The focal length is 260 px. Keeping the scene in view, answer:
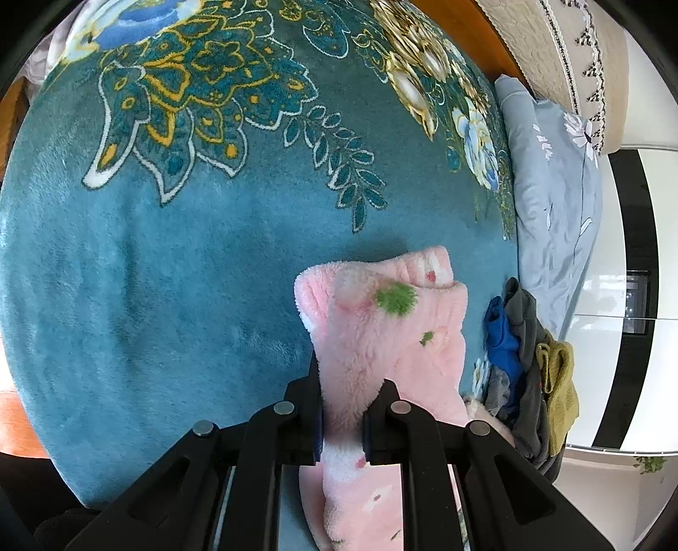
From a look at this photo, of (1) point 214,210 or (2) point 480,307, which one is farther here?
(2) point 480,307

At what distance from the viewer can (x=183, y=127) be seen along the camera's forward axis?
0.10 meters

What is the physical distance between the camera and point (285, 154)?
0.14 meters

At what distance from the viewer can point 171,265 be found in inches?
4.10

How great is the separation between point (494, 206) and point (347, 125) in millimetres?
355

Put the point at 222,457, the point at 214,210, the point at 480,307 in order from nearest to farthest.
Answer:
the point at 222,457 < the point at 214,210 < the point at 480,307

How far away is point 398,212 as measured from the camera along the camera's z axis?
0.686ft

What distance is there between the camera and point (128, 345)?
0.09m

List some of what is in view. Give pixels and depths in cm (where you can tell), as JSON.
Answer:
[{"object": "teal floral blanket", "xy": [169, 254], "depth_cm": 10.3}, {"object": "pink fleece garment", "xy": [381, 334]}]

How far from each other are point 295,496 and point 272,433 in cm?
13.8

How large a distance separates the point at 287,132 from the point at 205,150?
5.5cm

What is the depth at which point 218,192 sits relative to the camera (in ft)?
0.38

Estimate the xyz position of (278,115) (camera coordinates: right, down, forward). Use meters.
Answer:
(-0.037, -0.111, 0.134)

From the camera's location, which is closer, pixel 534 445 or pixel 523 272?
pixel 534 445

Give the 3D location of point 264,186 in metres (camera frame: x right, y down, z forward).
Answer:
(-0.040, -0.058, 0.133)

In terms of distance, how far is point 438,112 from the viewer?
276 mm

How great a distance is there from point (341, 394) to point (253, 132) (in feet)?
0.47

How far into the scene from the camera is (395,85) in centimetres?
21.6
